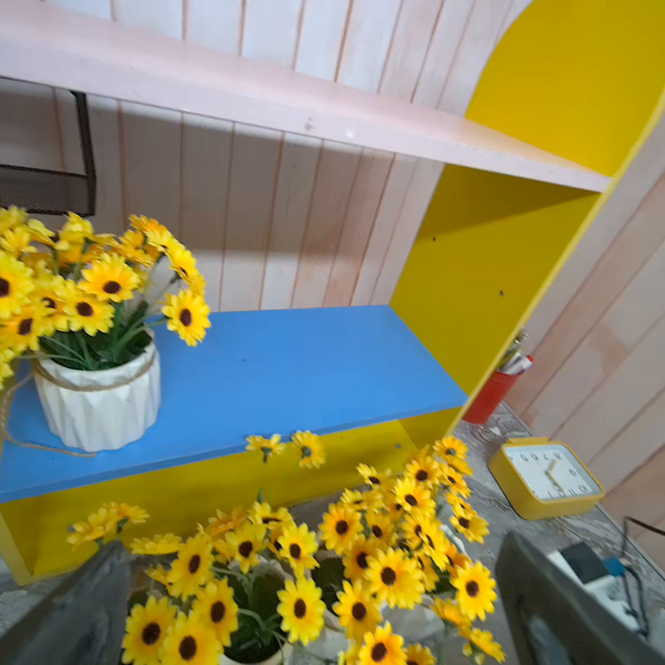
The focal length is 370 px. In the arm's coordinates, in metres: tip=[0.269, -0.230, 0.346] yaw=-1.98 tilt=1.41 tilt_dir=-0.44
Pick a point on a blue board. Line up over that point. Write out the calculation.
Blue board: pixel (279, 368)
Going straight down, the gripper lands: below the picture
Offset right in the picture ~ 0.002 m
Offset up in the picture ~ 0.282 m
Picture right, in the arm's axes = (cos(yaw), sin(yaw)) = (cos(-1.98), sin(-1.98)) = (-0.398, -0.917)
Picture up, in the arm's axes = (-sin(yaw), cos(yaw)) = (0.917, -0.398)
Move = offset right * picture right + offset up * picture up = 0.002 * (-0.398, -0.917) + 0.282 * (0.917, -0.398) = (0.258, -0.114) m
New position = tip + move = (0.269, -0.230) + (0.258, -0.114) = (0.527, -0.344) m
Length of the move = sqrt(0.258**2 + (-0.114)**2) = 0.282 m
Lined up before moving (within 0.02 m)? 0.282 >= 0.02, so no
